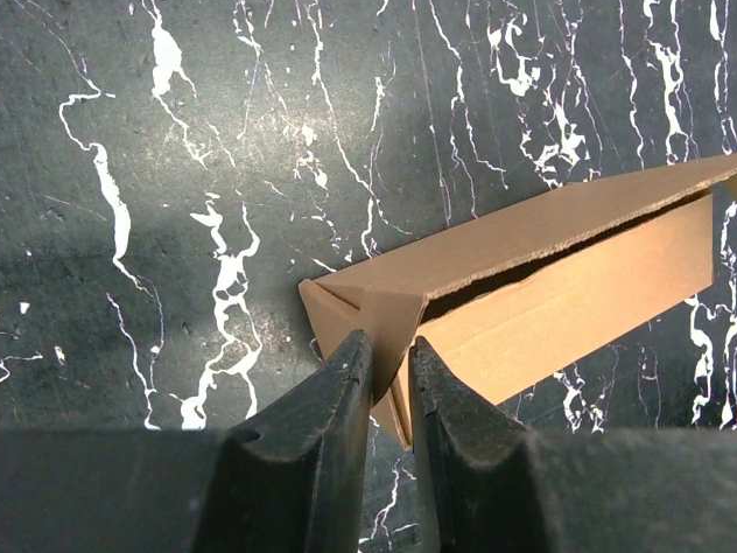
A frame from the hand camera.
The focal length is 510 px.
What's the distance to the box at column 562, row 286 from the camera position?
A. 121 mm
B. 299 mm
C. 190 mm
C.
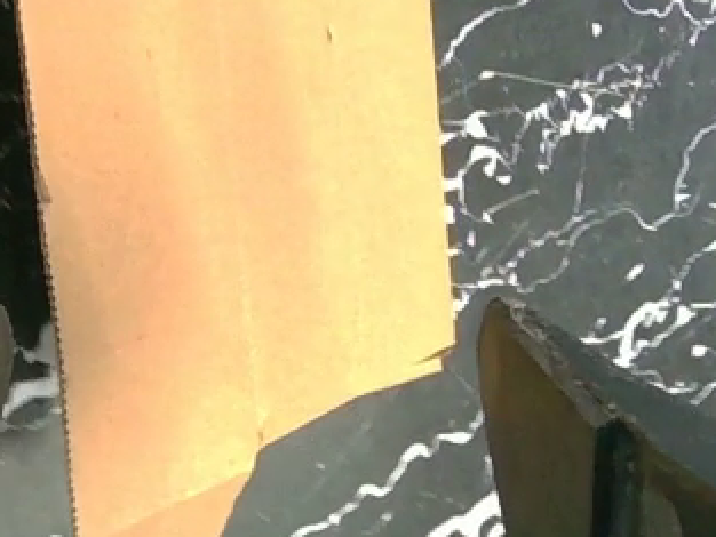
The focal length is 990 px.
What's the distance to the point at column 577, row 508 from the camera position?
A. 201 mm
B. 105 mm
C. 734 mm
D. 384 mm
B.
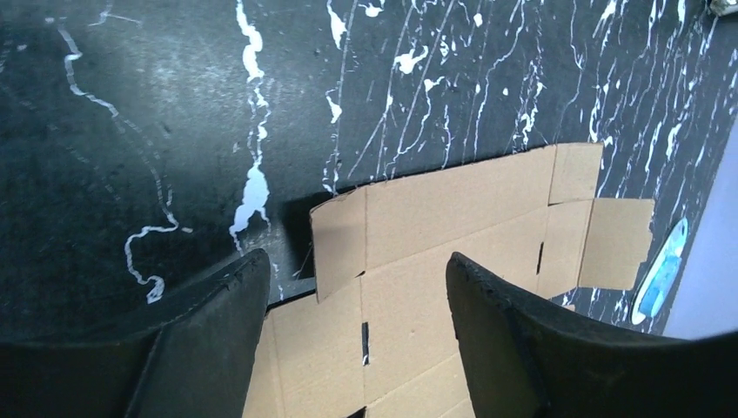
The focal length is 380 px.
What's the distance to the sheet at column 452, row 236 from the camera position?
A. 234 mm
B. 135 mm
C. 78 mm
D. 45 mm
A.
